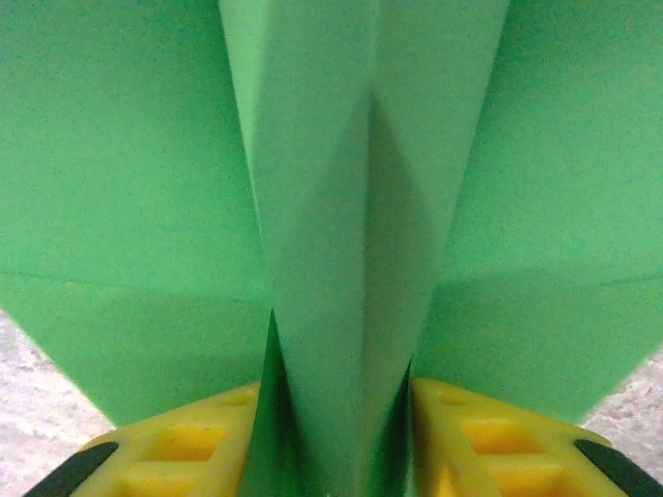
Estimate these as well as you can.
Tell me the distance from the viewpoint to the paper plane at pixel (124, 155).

Around 0.078 metres.

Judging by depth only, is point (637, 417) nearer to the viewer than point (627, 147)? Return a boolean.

false

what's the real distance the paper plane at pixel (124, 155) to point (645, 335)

The distance is about 0.116 metres.

